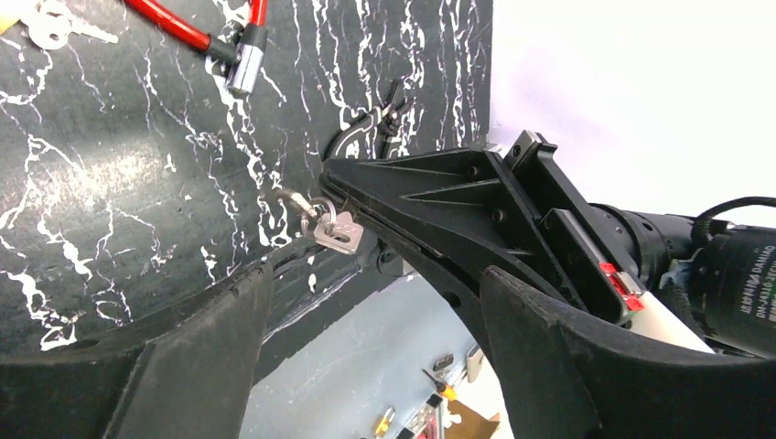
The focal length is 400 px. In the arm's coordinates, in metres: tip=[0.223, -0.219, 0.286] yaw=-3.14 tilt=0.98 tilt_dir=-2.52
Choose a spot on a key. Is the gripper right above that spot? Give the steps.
Key: at (338, 235)
Where the gripper would land: (114, 165)
Gap right in the image ≈ 0.003 m
Gap up in the image ≈ 0.007 m, ignoring height (the point only appears below the landing spot because of the viewpoint)
Image right, in the arm's axes = (cos(yaw), sin(yaw)) = (cos(-3.14), sin(-3.14)) = (-1.000, -0.002)
Image up, in the arm's axes = (-sin(yaw), cos(yaw)) = (0.002, -1.000)
Move = gap right * image right + gap up * image up = 0.003 * (-1.000, -0.002) + 0.007 * (0.002, -1.000) = (-0.003, -0.007) m
Goal = tip + move = (0.223, -0.219) + (-0.003, -0.007) = (0.220, -0.226) m
Length of the move = sqrt((-0.003)^2 + (-0.007)^2) = 0.008 m
Lined up (within 0.02 m)? 0.008 < 0.02, so yes
